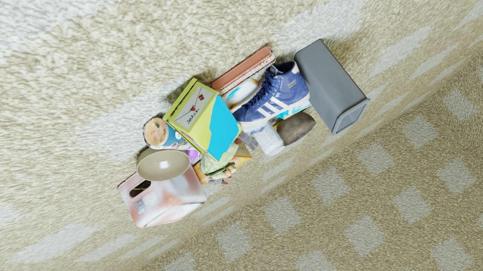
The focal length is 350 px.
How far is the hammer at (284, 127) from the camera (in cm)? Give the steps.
Edges: (260, 146), (313, 119)
True span across the line of sight ≈ 24.2 cm
Span in the image = sqrt((313 - 260)^2 + (146 - 119)^2) = 59 px
Depth = focal length * true span / span in the image = 350 * 24.2 / 59 = 143.6 cm
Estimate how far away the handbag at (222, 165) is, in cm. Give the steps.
Edges: (199, 169), (236, 169)
True span across the line of sight ≈ 11.9 cm
Span in the image = 236 - 199 = 37 px
Depth = focal length * true span / span in the image = 350 * 11.9 / 37 = 112.6 cm
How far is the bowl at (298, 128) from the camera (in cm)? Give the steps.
Edges: (279, 136), (313, 118)
True span across the line of sight ≈ 15.0 cm
Span in the image = sqrt((313 - 279)^2 + (136 - 118)^2) = 38 px
Depth = focal length * true span / span in the image = 350 * 15.0 / 38 = 138.2 cm
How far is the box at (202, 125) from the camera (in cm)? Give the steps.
Edges: (177, 98), (233, 140)
True span across the line of sight ≈ 17.2 cm
Span in the image = sqrt((233 - 177)^2 + (140 - 98)^2) = 70 px
Depth = focal length * true span / span in the image = 350 * 17.2 / 70 = 86.0 cm
